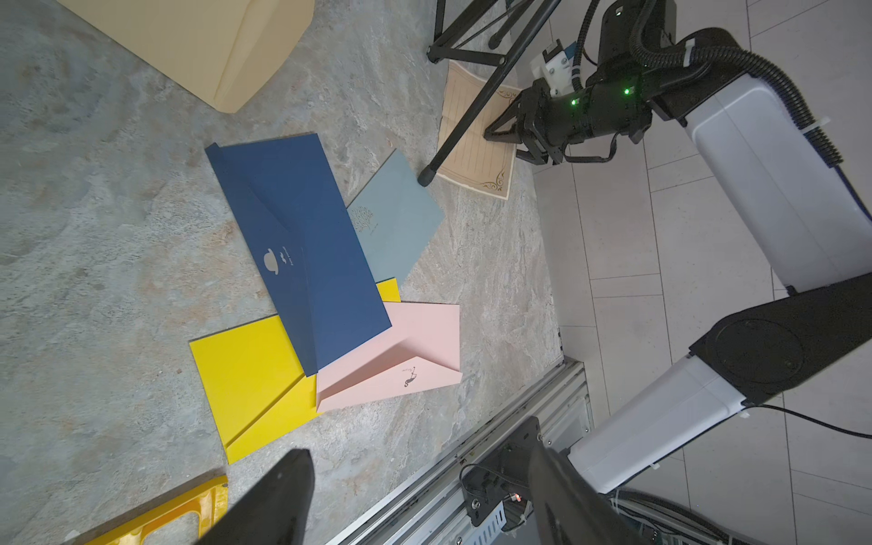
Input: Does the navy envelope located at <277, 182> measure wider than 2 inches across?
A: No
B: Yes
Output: B: Yes
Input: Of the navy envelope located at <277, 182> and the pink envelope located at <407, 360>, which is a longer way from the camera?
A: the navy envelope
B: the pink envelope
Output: B: the pink envelope
